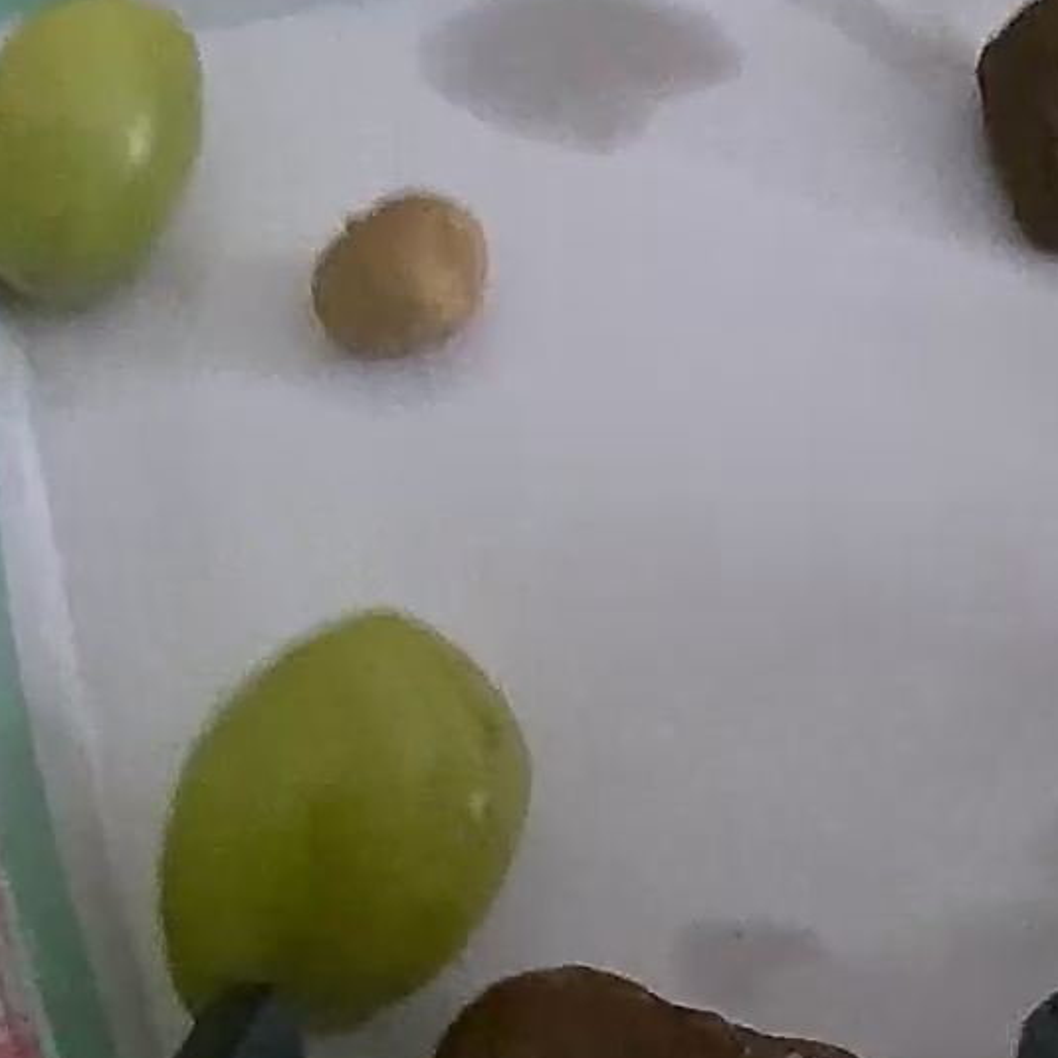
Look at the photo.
The green apple near [345, 815]: how wide? No need to be exact. Write numbers in words.
Thirty-eight millimetres.
